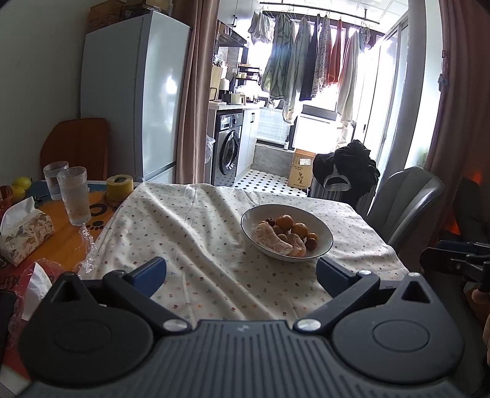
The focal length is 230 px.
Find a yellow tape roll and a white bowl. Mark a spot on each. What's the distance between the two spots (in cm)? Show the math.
Yellow tape roll: pixel (119, 188), depth: about 55.1 cm
White bowl: pixel (256, 214), depth: about 53.4 cm
Gap across the image: about 36.8 cm
Depth gap = 55.1 - 53.4 = 1.7 cm
Distance = sqrt(gap across the image^2 + depth gap^2) = sqrt(36.8^2 + 1.7^2) = 36.8 cm
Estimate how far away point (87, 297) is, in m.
0.065
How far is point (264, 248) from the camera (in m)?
0.411
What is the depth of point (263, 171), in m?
3.096
